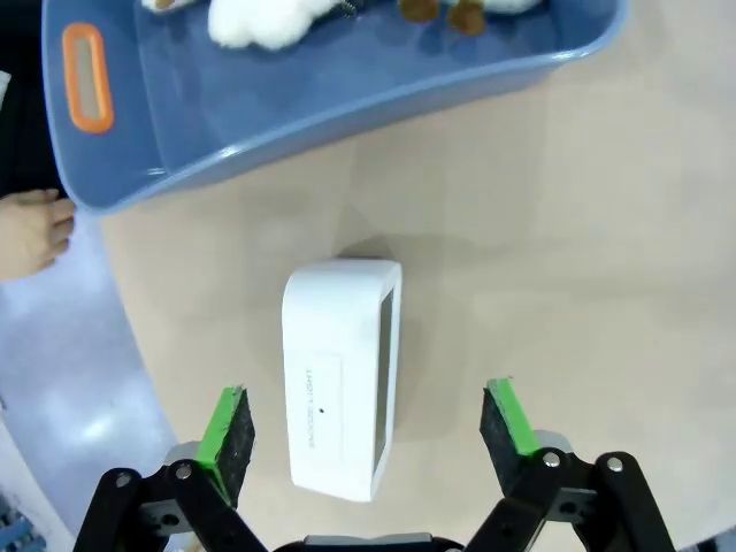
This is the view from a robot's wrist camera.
Need depth of the clock at (342, 380) from the camera.
Options: 4 inches | 8 inches
8 inches

Which is more close to camera, the spot at (619, 468) or the spot at (48, 324)?
Options: the spot at (619, 468) | the spot at (48, 324)
the spot at (619, 468)

I need to know which is nearer the camera, the spot at (504, 450) or the spot at (484, 375).
Options: the spot at (484, 375) | the spot at (504, 450)
the spot at (504, 450)

Which object, the spot at (106, 396) or the spot at (452, 285), has more distance to the camera?
Options: the spot at (452, 285) | the spot at (106, 396)
the spot at (106, 396)

Is the spot at (722, 334) more than 20 inches from where the picture was taken?
Options: Yes | No
No

Roughly how far is the spot at (452, 285) from the clock at (342, 380) in the actual scene?
Options: 5 inches | 4 inches | 7 inches
4 inches

